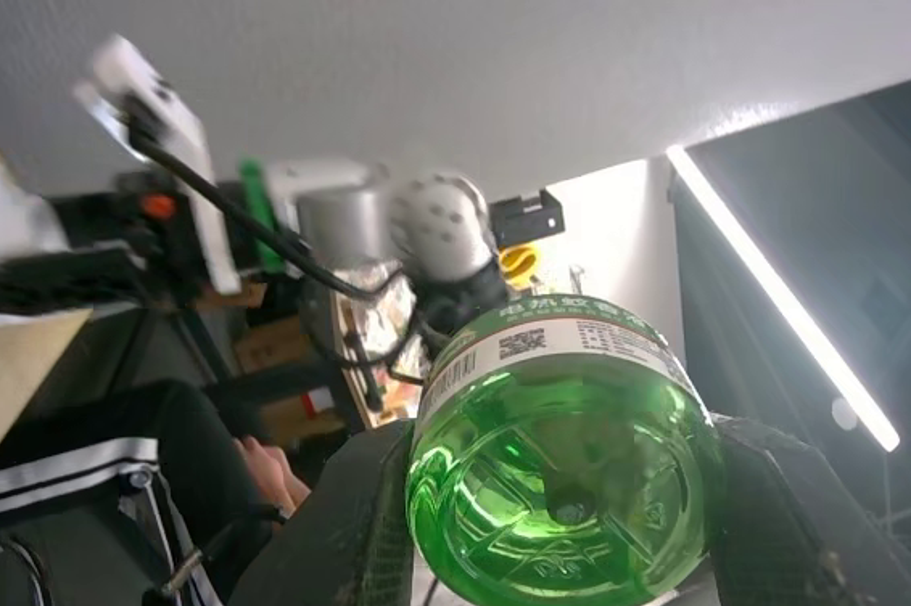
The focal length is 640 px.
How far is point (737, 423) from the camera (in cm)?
8.7
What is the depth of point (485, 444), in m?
0.085
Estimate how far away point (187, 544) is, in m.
0.935
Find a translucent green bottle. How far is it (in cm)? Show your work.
Position in the image: (564, 473)
Endpoints: (414, 437), (721, 482)
Size in the image = sqrt((721 - 414)^2 + (482 - 437)^2) = 310 px
True size ≈ 4.2 cm
Depth = focal length * true size / size in the image = 640 * 4.2 / 310 = 8.7 cm
